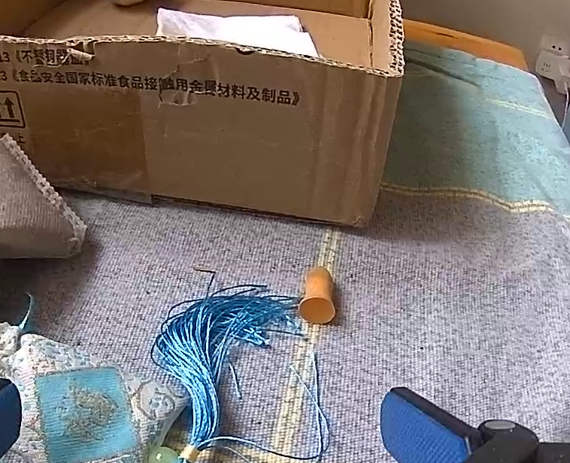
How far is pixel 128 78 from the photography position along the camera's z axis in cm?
20.5

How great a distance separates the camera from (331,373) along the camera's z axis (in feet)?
0.644

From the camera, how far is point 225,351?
19.7cm

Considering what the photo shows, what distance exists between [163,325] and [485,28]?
1.202 meters

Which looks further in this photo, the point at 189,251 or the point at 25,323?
the point at 189,251

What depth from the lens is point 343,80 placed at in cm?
19.6

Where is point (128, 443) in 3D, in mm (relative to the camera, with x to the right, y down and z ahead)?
(-46, 64, 156)

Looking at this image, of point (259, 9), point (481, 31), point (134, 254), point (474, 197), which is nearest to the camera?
point (134, 254)

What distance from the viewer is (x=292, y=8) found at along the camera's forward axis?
416mm

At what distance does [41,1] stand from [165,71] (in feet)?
0.801

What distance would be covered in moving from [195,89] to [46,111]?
0.068 m

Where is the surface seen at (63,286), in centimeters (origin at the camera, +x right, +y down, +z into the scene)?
(-8.8, 2.2, 21.2)

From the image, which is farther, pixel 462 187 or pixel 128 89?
pixel 462 187

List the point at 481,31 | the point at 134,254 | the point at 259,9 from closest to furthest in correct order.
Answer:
the point at 134,254 → the point at 259,9 → the point at 481,31

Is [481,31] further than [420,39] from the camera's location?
Yes

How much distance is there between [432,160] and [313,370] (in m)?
0.149

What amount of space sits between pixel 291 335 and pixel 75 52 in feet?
0.444

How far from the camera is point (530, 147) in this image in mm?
318

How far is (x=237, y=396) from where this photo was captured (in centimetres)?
18.5

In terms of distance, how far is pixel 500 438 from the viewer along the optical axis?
9.0 centimetres

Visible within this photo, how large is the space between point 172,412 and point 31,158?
0.461 ft

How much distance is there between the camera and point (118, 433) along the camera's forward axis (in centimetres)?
15.6

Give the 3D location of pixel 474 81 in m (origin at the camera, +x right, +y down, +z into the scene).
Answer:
(0.138, -0.107, 0.378)
